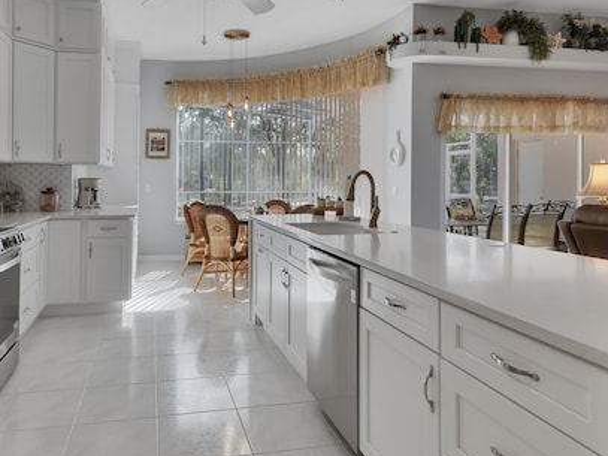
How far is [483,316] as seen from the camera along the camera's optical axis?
1246 mm

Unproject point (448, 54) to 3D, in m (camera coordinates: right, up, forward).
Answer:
(1.44, 1.74, 5.45)

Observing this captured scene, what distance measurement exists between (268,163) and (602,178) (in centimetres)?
414

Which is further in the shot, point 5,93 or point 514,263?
point 5,93

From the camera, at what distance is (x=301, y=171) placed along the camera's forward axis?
7.58m

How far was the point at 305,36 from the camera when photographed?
255 inches

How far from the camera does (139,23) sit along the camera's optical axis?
5662mm

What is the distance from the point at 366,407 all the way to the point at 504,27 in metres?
5.07

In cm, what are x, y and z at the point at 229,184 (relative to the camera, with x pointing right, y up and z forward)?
(-113, 64, 766)

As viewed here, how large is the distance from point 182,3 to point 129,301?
118 inches

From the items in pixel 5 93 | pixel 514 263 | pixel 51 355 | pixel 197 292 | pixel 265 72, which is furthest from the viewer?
pixel 265 72

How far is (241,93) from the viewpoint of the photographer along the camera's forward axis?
7.32 meters

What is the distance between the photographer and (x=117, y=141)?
6346 mm

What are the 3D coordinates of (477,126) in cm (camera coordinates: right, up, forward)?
(186, 110, 587)

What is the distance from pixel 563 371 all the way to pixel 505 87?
5.75 metres

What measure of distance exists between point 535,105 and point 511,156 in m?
0.62

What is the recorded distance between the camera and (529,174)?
20.5 feet

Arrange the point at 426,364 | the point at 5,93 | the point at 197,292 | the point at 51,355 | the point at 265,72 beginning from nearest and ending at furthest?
the point at 426,364 → the point at 51,355 → the point at 5,93 → the point at 197,292 → the point at 265,72

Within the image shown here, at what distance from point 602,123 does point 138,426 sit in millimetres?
6279

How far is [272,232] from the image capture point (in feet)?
11.2

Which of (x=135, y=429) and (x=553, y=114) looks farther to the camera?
(x=553, y=114)

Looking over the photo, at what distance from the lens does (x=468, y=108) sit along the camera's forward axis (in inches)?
229

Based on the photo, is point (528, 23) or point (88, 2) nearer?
point (88, 2)
